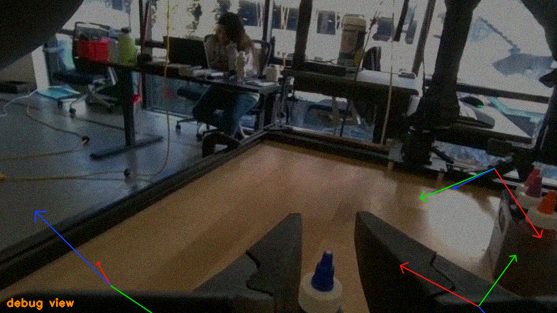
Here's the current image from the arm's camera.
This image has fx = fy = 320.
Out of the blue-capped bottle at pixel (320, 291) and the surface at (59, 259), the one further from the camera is the surface at (59, 259).
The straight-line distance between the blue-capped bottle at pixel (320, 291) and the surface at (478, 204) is 521 millimeters.
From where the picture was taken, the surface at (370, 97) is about 979 millimeters away.
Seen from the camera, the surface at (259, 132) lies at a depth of 788 millimeters.
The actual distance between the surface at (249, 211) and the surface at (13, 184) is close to 2191 millimeters.
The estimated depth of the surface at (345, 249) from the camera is 402 millimeters.
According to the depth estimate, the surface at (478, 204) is 582 millimeters from the camera.
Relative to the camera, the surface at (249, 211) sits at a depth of 466 millimeters.
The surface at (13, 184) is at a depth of 2000 millimeters.
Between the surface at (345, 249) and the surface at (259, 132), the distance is 443 millimeters.
